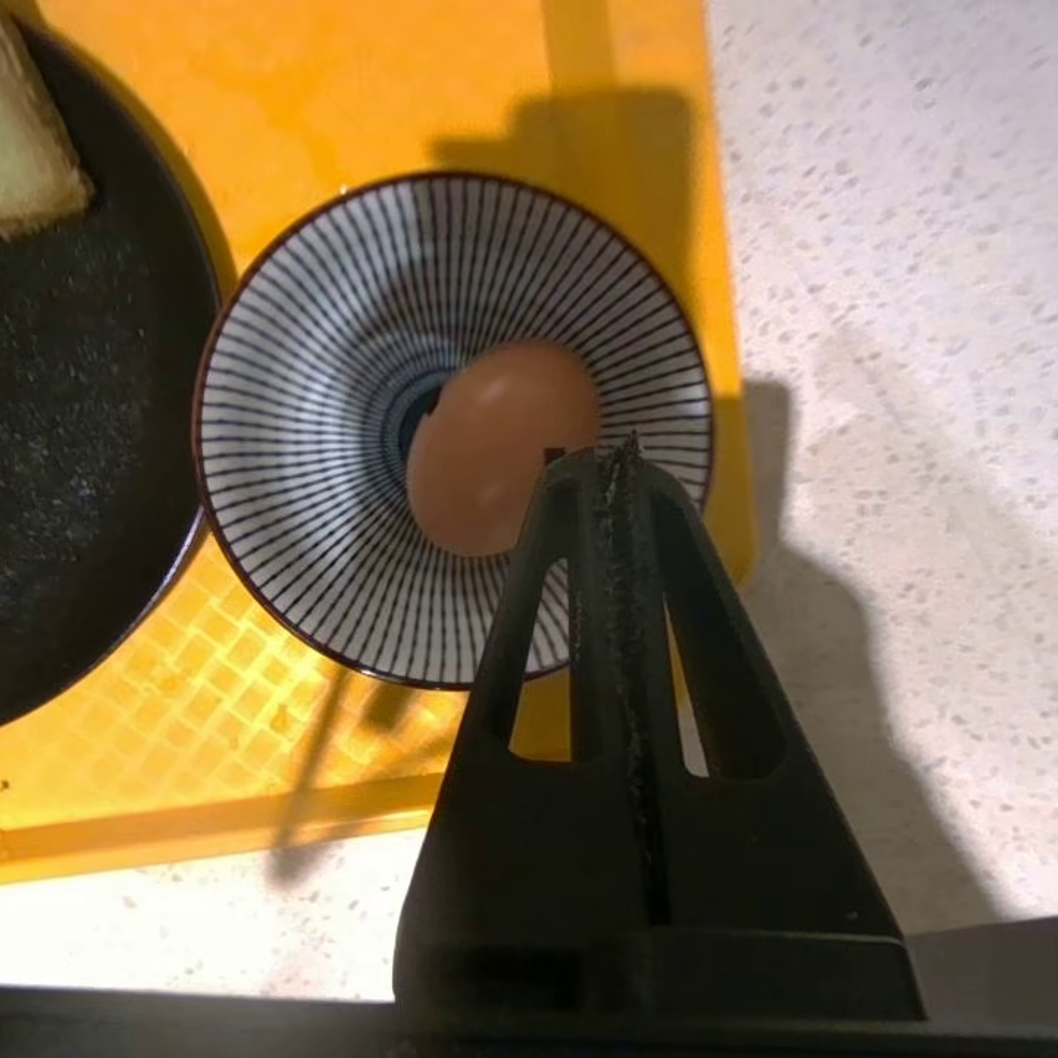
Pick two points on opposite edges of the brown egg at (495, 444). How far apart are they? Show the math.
Actual size: about 5.9 cm
Opposite edges: (423, 534), (572, 352)
Size in pixels = sqrt((572 - 423)^2 + (534 - 352)^2) = 235 px
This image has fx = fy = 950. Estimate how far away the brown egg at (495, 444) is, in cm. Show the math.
Depth = focal length * actual size / size in pixels = 950 * 5.9 / 235 = 23.9 cm
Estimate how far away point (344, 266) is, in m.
0.221
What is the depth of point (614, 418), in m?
0.239
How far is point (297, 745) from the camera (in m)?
0.281
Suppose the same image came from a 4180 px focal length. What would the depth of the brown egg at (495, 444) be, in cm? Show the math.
Depth = focal length * actual size / size in pixels = 4180 * 5.9 / 235 = 104.9 cm
